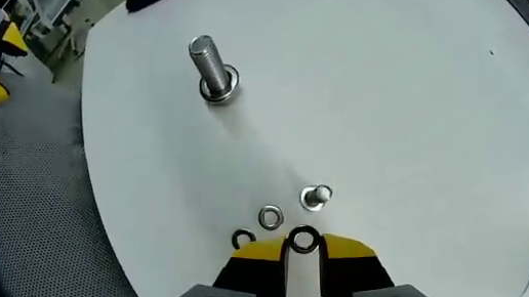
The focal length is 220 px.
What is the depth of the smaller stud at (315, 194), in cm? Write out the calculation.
Actual size: about 2.0 cm
Edge pixels: (315, 185), (315, 211)
Apparent size = 211 - 185 = 26 px
Distance from the camera = focal length * actual size / apparent size = 220 * 2.0 / 26 = 16.9 cm
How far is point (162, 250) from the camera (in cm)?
14.5
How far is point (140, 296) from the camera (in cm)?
12.7
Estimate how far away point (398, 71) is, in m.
0.203
